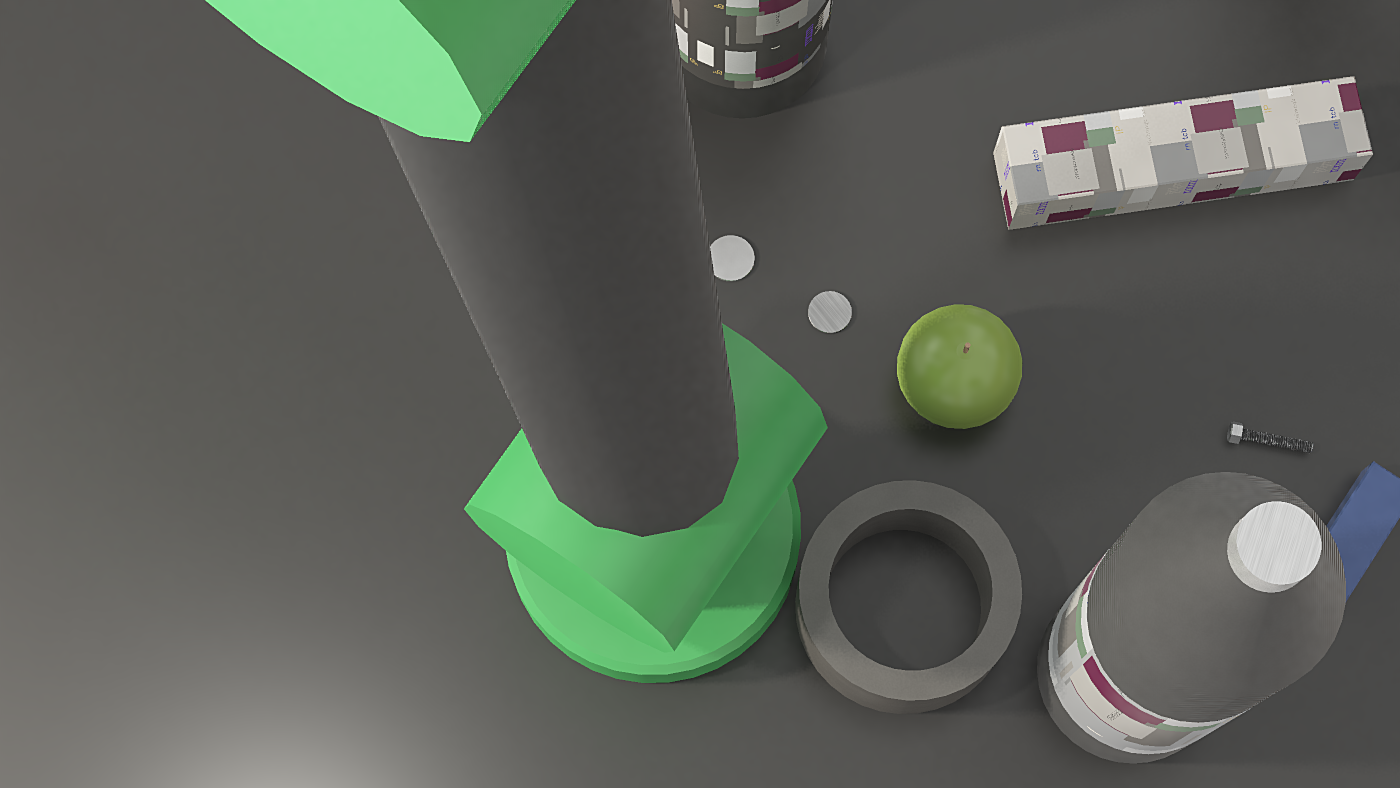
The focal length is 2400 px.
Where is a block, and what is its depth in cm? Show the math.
Location: (1365, 520)
Endpoints: (1334, 514), (1381, 544)
Size in pixels = √((1381 − 1334)² + (544 − 514)²) = 56 px
Physical size ≈ 2.6 cm
Distance = focal length × physical size / size in pixels = 2400 × 2.6 / 56 = 111.4 cm
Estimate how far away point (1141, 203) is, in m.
1.198
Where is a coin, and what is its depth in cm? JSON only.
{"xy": [732, 258], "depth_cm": 120.2}
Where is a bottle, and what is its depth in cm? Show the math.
Location: (1192, 618)
Endpoints: (1130, 524), (1243, 712)
Size in pixels = √((1243 − 1130)² + (712 − 524)²) = 219 px
Physical size ≈ 8.8 cm
Distance = focal length × physical size / size in pixels = 2400 × 8.8 / 219 = 96.4 cm
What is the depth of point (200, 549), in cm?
116.6
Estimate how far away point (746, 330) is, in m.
1.194
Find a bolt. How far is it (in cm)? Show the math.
Location: (1266, 438)
Endpoints: (1228, 431), (1312, 447)
Size in pixels = √((1312 − 1228)² + (447 − 431)²) = 86 px
Physical size ≈ 4.2 cm
Distance = focal length × physical size / size in pixels = 2400 × 4.2 / 86 = 117.2 cm
